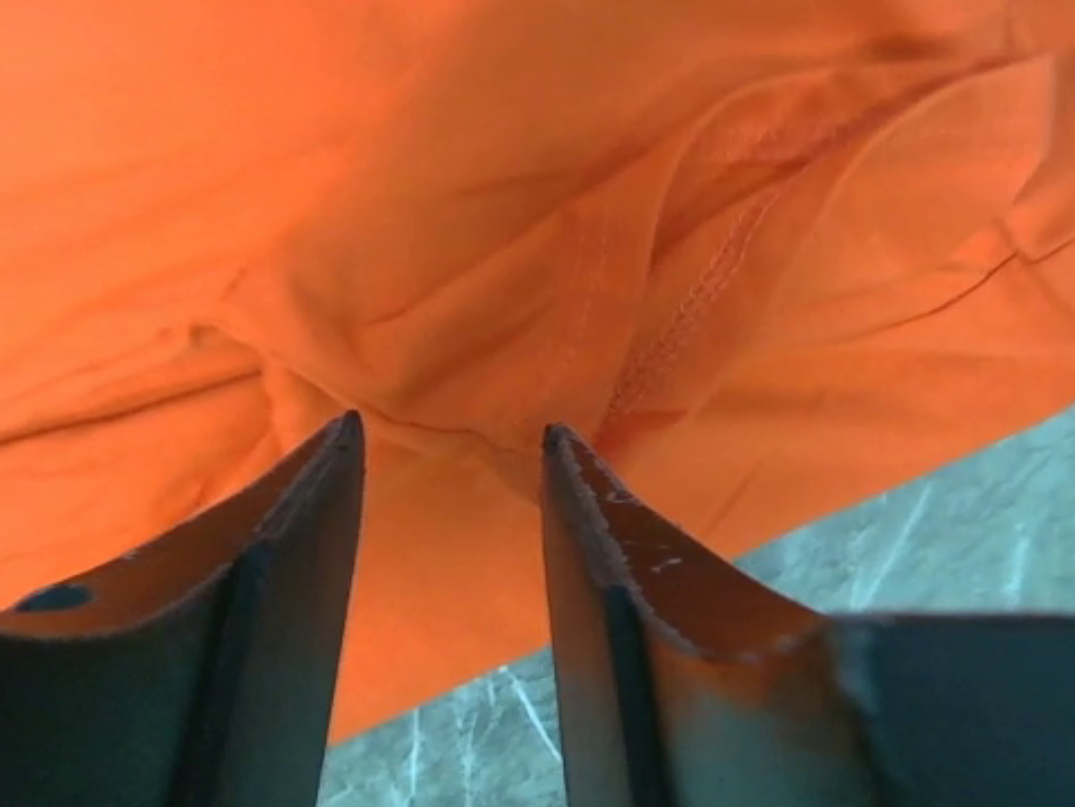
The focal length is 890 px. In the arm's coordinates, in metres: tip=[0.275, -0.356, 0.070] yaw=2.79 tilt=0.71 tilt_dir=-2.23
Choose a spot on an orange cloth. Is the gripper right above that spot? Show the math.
Orange cloth: at (672, 122)
Going straight down, the gripper lands at: (423, 398)
Error right in the picture ~ 0.057 m
Error up in the picture ~ 0.054 m
Picture right, in the arm's axes = (cos(yaw), sin(yaw)) = (cos(2.79), sin(2.79)) = (-0.939, 0.344)
Picture up, in the arm's axes = (-sin(yaw), cos(yaw)) = (-0.344, -0.939)
Move = error right * picture right + error up * picture up = 0.057 * (-0.939, 0.344) + 0.054 * (-0.344, -0.939) = (-0.072, -0.031) m
New position = tip + move = (0.275, -0.356) + (-0.072, -0.031) = (0.203, -0.387) m
Distance to move = sqrt((-0.072)**2 + (-0.031)**2) = 0.078 m
Lined up (within 0.02 m)? 0.078 >= 0.02, so no
